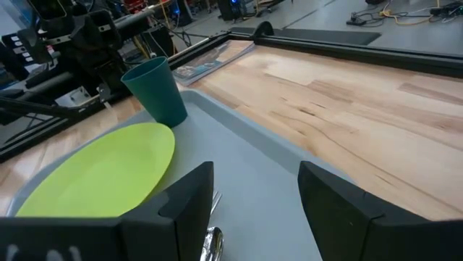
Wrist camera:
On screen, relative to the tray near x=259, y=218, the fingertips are higher.
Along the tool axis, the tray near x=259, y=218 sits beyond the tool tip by 8.8 centimetres.
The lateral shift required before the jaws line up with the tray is 1.6 centimetres right.
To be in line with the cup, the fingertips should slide 13.6 centimetres left.
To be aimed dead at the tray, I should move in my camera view down.
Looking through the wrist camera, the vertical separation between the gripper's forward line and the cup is 0.4 centimetres up.
